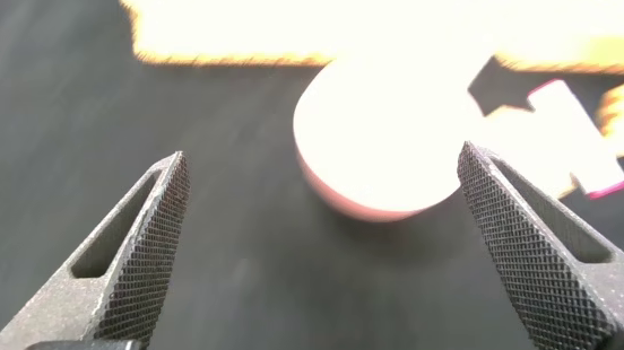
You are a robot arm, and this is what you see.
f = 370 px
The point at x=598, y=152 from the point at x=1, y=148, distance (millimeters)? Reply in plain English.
The segment joining the point at x=598, y=152 and the point at x=1, y=148 has a length of 603 mm.
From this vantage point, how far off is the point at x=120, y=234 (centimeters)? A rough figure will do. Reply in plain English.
The camera sees the point at x=120, y=234 at a depth of 9 cm.
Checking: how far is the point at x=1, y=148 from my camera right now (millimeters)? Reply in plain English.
The point at x=1, y=148 sits 303 mm from the camera.
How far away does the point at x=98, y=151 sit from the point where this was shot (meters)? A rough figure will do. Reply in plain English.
The range from the camera to the point at x=98, y=151 is 0.32 m.
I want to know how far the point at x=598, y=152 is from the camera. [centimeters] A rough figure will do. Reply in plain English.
The range from the camera to the point at x=598, y=152 is 42 cm.
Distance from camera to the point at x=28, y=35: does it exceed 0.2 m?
yes
